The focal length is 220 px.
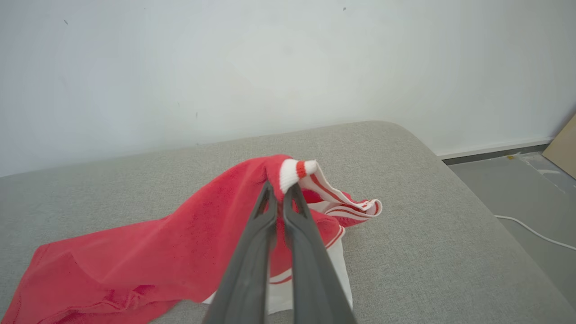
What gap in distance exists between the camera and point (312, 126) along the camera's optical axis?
24.89 inches

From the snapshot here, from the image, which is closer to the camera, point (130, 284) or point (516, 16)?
point (130, 284)

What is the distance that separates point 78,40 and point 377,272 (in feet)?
2.251

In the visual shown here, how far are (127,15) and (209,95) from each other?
8.20 inches

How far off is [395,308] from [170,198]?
0.331 metres

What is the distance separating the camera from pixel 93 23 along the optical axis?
0.412 metres

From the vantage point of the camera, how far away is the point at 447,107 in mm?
659

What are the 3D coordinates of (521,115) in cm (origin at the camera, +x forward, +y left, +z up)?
(72.4, -80.8, 21.8)

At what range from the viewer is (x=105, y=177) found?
0.383m

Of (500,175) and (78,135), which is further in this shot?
(500,175)

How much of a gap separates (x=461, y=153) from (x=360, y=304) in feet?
2.787

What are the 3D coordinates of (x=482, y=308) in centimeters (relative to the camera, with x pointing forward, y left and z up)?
(22.7, -21.0, -14.0)

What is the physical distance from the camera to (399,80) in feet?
1.882

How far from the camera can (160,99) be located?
20.83 inches

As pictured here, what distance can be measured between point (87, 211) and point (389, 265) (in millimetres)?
436

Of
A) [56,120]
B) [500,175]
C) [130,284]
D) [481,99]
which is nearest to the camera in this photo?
[130,284]

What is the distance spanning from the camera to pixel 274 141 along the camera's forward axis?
44.7 centimetres

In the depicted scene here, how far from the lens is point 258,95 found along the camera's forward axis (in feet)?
1.814

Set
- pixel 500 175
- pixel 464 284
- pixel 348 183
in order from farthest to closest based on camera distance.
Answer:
pixel 500 175 > pixel 348 183 > pixel 464 284

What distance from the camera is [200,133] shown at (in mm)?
606

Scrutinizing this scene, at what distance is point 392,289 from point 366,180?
0.164 meters

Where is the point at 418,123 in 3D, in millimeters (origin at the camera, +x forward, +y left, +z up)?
(678, -404, 174)
